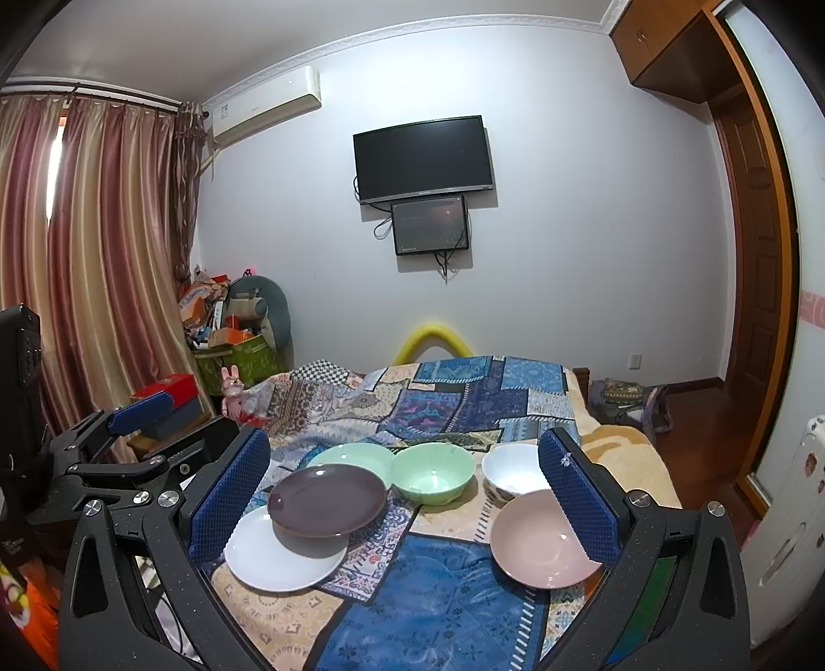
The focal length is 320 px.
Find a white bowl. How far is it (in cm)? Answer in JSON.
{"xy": [510, 475], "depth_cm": 50.0}
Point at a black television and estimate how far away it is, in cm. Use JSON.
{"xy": [422, 158], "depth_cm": 149.0}
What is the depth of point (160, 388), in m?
0.946
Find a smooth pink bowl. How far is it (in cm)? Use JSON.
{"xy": [541, 547], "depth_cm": 33.4}
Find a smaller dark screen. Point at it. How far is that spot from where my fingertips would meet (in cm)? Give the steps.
Where the fingertips would meet: pixel (406, 431), depth ≈ 12.9 cm
Smaller dark screen: pixel (430, 225), depth ≈ 158.2 cm
Forward = object depth - fingertip depth = 158.2 - 12.9 = 145.3 cm
Right of the fingertips ≈ 13.8 cm
Down from the fingertips ≈ -65.0 cm
Total distance = √(forward² + right² + down²) = √(145.3² + 13.8² + (-65.0)²) = 159.8 cm
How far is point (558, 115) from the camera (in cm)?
130.6
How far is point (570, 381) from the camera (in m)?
0.897
